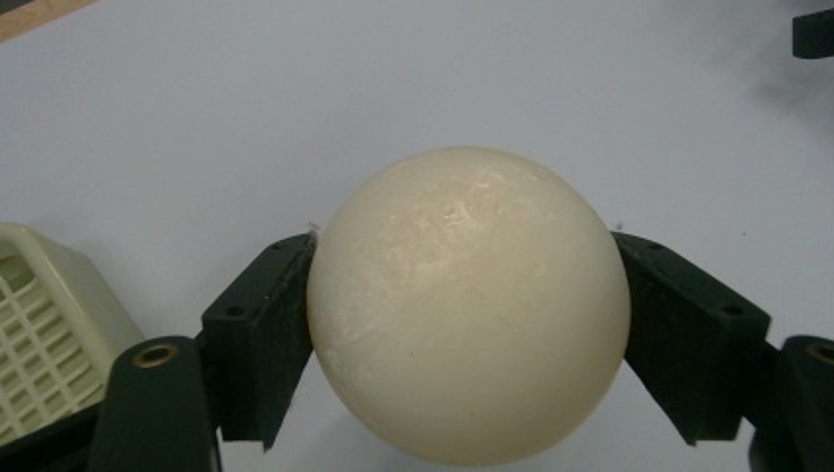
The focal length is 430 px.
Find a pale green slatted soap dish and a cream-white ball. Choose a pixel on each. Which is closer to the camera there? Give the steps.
Pale green slatted soap dish: pixel (67, 329), depth ≈ 17.0 cm
Cream-white ball: pixel (467, 292), depth ≈ 7.2 cm
Comparison: 7.2 < 17.0
Closer: cream-white ball
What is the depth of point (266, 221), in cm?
21.3
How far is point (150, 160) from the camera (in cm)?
23.1
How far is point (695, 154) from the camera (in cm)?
23.1
